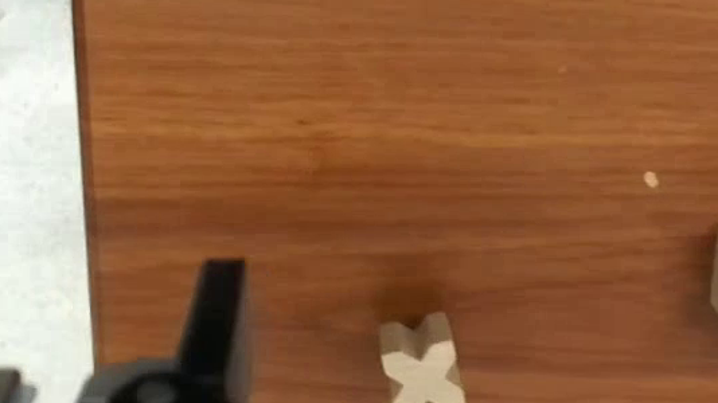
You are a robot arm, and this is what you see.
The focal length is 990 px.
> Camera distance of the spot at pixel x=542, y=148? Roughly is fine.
Somewhere near 13 inches.
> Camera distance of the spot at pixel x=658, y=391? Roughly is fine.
Somewhere near 14 inches.
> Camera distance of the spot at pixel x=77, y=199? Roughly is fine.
Somewhere near 44 inches.
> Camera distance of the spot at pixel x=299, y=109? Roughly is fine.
Somewhere near 13 inches.
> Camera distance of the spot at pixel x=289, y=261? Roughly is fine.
Somewhere near 13 inches.
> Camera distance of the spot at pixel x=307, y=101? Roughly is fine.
Somewhere near 13 inches.
